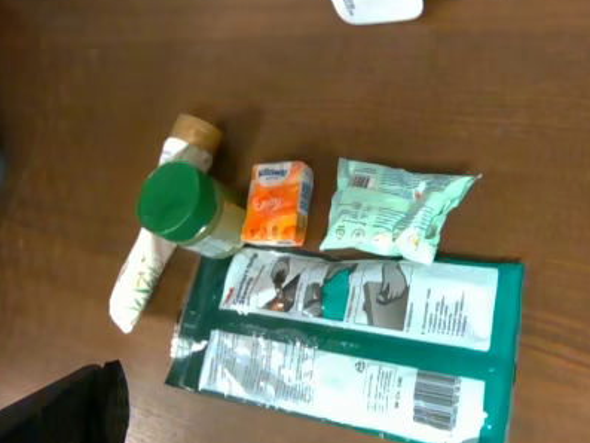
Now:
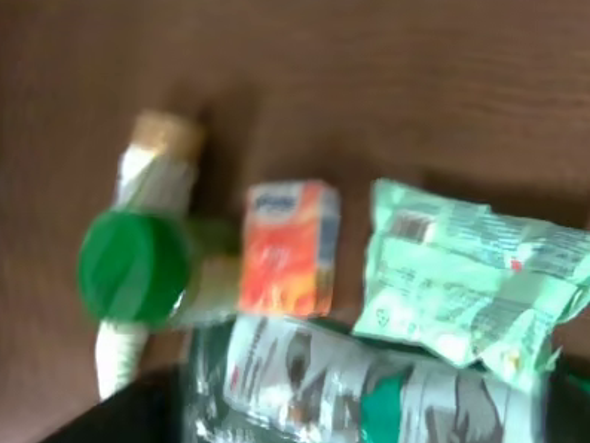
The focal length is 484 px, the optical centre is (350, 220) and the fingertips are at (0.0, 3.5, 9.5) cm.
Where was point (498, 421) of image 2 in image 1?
[406, 284]
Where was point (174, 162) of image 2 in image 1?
[201, 150]
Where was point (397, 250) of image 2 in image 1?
[351, 193]
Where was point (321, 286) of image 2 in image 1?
[300, 224]
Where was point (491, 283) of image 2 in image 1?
[404, 207]
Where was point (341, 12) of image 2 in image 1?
[320, 67]
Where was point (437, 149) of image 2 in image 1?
[376, 146]
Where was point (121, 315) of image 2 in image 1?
[168, 227]
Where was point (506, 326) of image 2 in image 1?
[411, 221]
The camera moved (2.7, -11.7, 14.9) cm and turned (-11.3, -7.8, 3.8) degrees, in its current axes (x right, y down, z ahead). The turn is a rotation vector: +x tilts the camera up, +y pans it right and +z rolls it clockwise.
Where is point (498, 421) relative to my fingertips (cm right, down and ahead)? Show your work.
Same point in image 1: (406, 284)
Lens distortion: small
With the camera's turn undone = (406, 284) rotated by (11.3, 7.8, -3.8) degrees = (475, 182)
Disparity in y = 182 - 421 = -239 px
Pixels from centre = 182 - 220 = -38 px
Depth = (focal length * move down - pixels from centre * move ahead) / disparity = (484 * (-11.7) - (-38) * 14.9) / (-239) = (-5662.8 - (-566.2)) / (-239) = -5096.6 / (-239) = 21.3 cm
Right of the camera = (x - centre x) * depth / focal length = (498 - 350) * 21.3 / 484 = 6.5 cm
Down from the camera = (y - centre y) * depth / focal length = (421 - 220) * 21.3 / 484 = 8.8 cm
From the fingertips = (right, down, depth) - fingertips = (6.5, 8.8, 21.3) - (0.0, 3.5, 9.5) = (6.5, 5.3, 11.8) cm
Between the fingers? no
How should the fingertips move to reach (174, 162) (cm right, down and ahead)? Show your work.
Same point in image 1: (201, 150)
Lens distortion: small
With the camera's turn undone = (201, 150) rotated by (11.3, 7.8, -3.8) degrees = (258, 61)
Disparity in y = 61 - 162 = -101 px
Pixels from centre = 61 - 220 = -159 px
Depth = (focal length * move down - pixels from centre * move ahead) / disparity = (484 * (-11.7) - (-159) * 14.9) / (-101) = (-5662.8 - (-2369.1)) / (-101) = -3293.7 / (-101) = 32.6 cm
Right of the camera = (x - centre x) * depth / focal length = (174 - 350) * 32.6 / 484 = -11.9 cm
Down from the camera = (y - centre y) * depth / focal length = (162 - 220) * 32.6 / 484 = -3.9 cm
From the fingertips = (right, down, depth) - fingertips = (-11.9, -3.9, 32.6) - (0.0, 3.5, 9.5) = (-11.9, -7.4, 23.1) cm
Between the fingers? no
